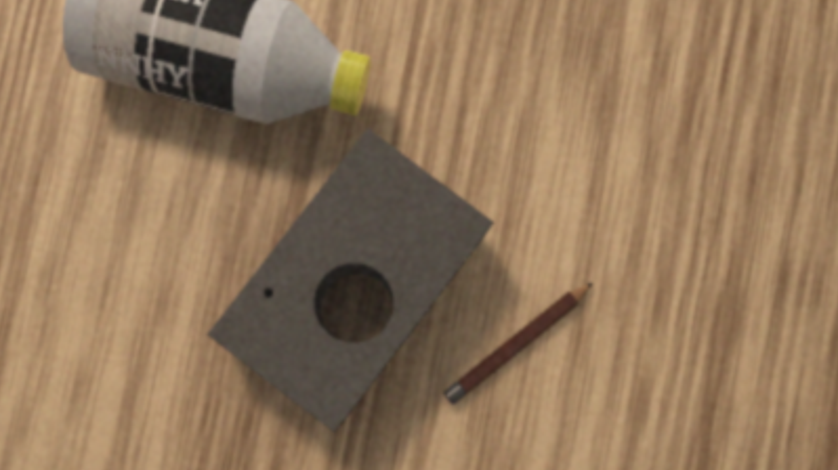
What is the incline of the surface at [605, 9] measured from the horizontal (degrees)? about 0 deg
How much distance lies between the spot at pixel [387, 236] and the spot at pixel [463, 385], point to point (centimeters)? about 9.0 centimeters
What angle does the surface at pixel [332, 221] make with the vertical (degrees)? about 90 deg
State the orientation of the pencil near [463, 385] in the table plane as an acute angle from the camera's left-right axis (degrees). about 39 deg
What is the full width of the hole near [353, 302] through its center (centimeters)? about 3.8 centimeters
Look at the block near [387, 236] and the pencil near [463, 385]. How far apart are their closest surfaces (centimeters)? about 3.2 centimeters
